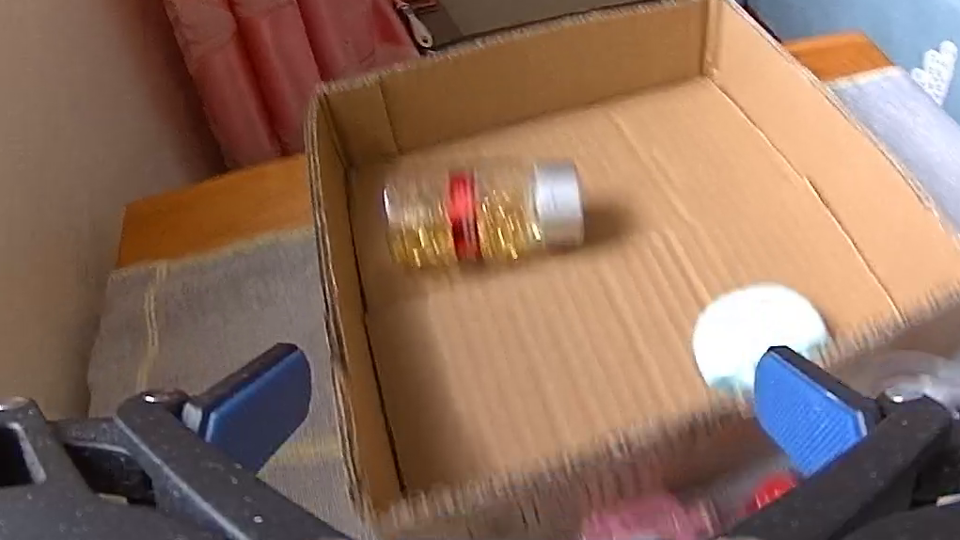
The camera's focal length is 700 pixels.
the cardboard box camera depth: 427mm
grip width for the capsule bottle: 47mm
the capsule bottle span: 92mm
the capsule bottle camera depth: 324mm
